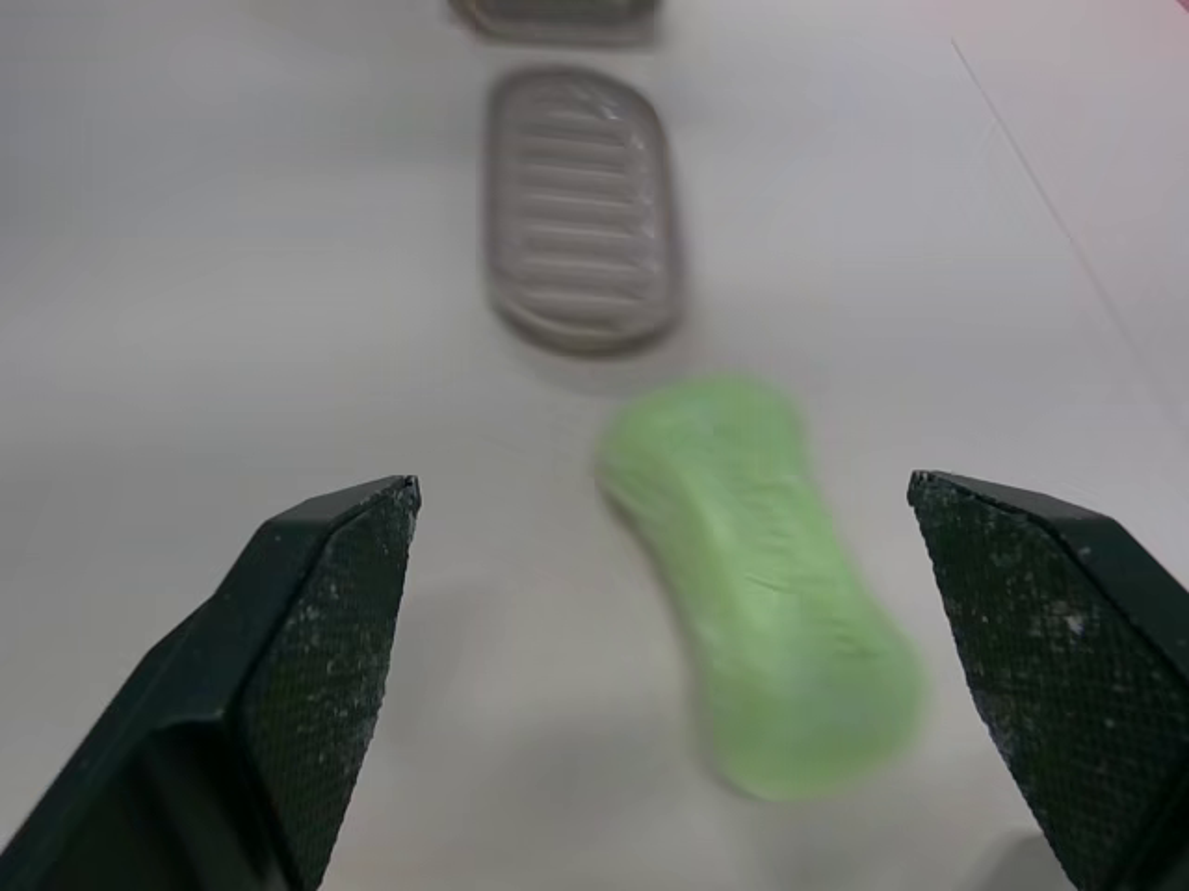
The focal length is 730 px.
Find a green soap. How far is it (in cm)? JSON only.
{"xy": [810, 672], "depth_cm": 14.7}
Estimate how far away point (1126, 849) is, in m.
0.06
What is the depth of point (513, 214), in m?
0.21
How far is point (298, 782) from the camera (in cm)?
6.4
